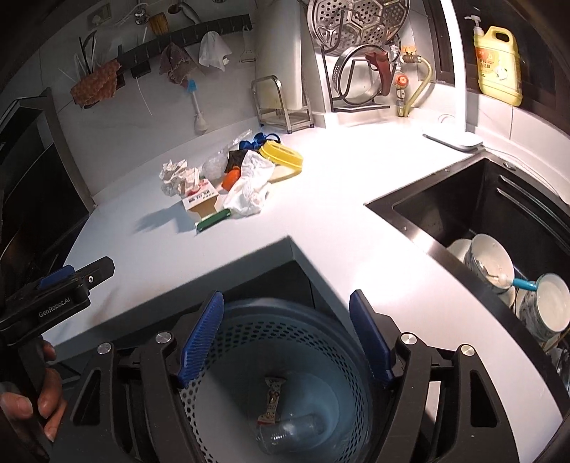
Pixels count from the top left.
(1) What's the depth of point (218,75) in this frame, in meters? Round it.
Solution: 0.52
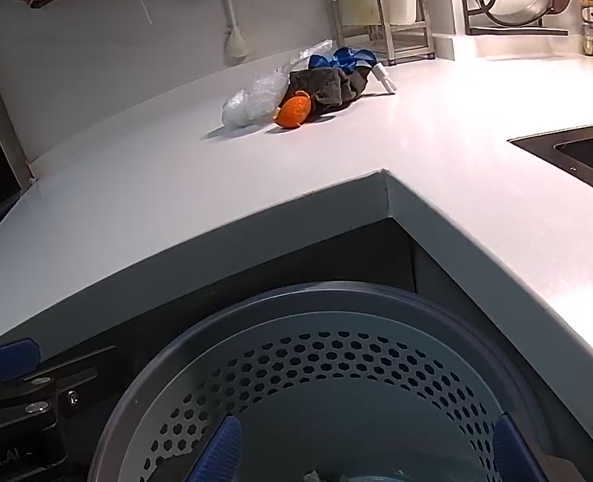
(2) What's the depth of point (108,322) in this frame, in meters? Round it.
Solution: 0.26
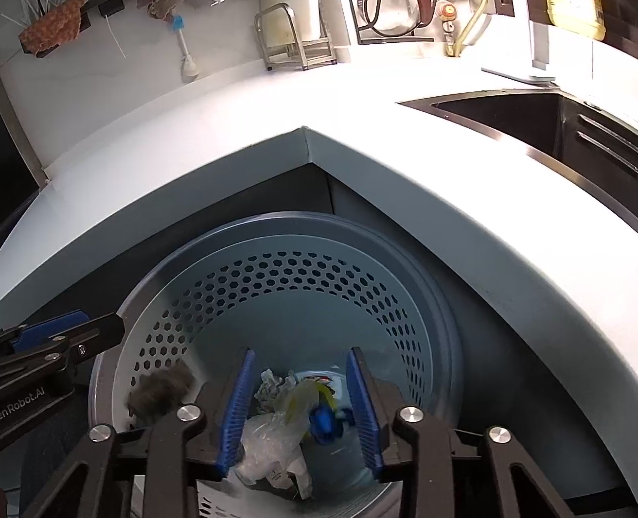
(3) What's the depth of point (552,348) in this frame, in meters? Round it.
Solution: 0.09
